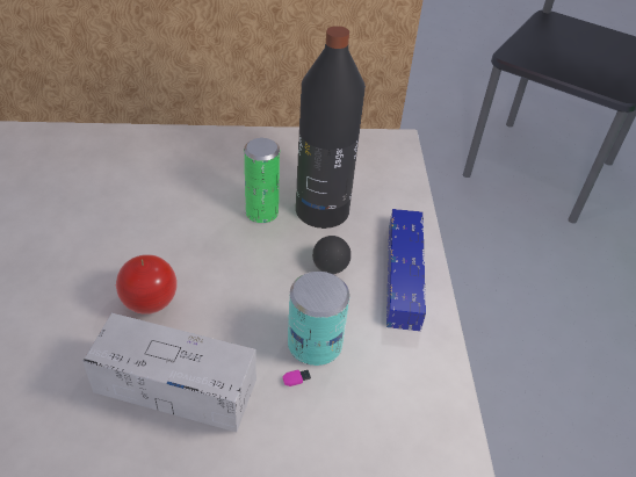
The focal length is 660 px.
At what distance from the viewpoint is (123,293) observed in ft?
2.839

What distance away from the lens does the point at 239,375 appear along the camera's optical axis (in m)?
0.768

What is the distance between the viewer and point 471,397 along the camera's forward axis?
849mm

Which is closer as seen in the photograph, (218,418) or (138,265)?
(218,418)

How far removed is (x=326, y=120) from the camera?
90.7 cm

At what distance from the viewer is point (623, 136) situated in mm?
2372

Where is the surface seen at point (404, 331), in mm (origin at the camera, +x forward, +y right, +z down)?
(917, 118, 128)

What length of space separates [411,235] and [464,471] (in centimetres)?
35.4

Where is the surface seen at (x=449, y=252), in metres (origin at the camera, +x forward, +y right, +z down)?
(2.103, 0.411, 0.044)

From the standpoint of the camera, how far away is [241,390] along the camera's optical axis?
767 millimetres

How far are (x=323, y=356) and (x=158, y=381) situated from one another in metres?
0.214

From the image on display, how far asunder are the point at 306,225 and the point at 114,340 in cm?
37.7

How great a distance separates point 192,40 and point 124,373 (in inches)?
30.76

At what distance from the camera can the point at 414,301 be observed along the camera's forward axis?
2.969ft

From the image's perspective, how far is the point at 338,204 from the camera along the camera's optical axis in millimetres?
1023
